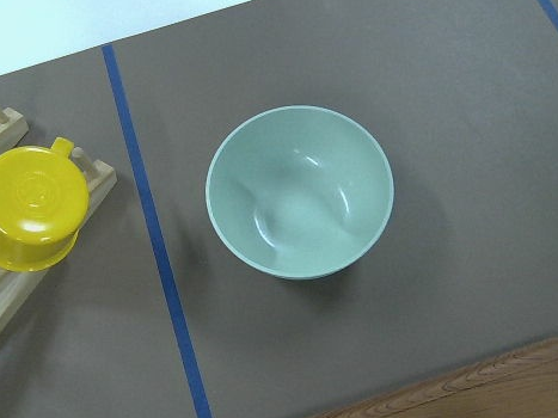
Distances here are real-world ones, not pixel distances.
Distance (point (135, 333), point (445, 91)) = 33.0cm
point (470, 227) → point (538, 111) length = 12.5cm
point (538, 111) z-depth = 47.8cm
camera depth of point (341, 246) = 42.5cm
